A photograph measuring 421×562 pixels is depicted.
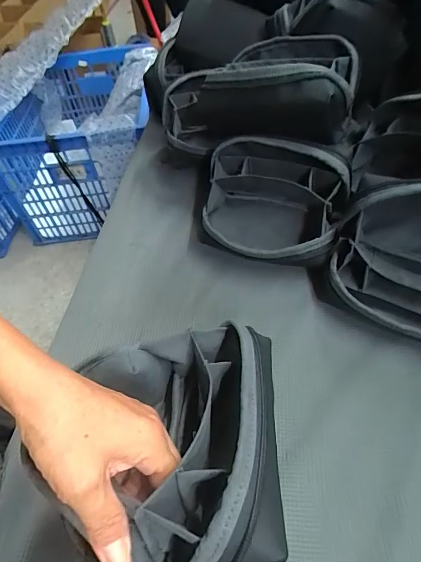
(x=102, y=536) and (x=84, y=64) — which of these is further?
(x=84, y=64)

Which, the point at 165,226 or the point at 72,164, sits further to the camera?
the point at 72,164

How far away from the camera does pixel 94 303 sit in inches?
17.27

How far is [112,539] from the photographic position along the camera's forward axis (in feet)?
0.624

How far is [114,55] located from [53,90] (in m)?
0.629

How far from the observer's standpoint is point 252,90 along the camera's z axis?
0.387 meters

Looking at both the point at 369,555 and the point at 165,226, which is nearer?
the point at 369,555

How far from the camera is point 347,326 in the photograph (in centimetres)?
39.2

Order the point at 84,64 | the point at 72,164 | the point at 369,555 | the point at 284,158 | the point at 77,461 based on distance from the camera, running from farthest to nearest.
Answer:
the point at 84,64 > the point at 72,164 > the point at 284,158 > the point at 369,555 > the point at 77,461

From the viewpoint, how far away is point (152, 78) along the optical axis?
661mm

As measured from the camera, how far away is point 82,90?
7.895 feet

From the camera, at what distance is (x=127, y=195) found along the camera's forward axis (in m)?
0.585

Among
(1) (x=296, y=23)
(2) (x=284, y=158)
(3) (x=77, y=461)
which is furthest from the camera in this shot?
(1) (x=296, y=23)

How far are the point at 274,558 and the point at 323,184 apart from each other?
35.7 centimetres

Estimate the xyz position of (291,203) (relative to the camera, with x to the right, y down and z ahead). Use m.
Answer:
(0.100, -0.096, 0.454)

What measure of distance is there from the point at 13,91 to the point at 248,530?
204.5 cm

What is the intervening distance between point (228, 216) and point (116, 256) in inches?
6.16

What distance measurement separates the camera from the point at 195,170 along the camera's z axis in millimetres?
579

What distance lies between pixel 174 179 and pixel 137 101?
4.710 ft

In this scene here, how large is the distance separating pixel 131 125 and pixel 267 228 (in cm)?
109.3

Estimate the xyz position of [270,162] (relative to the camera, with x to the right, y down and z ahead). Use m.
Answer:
(0.072, -0.141, 0.435)

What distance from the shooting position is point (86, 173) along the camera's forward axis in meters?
1.563

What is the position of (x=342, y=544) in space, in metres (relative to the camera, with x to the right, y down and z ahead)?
(0.098, 0.197, 0.273)
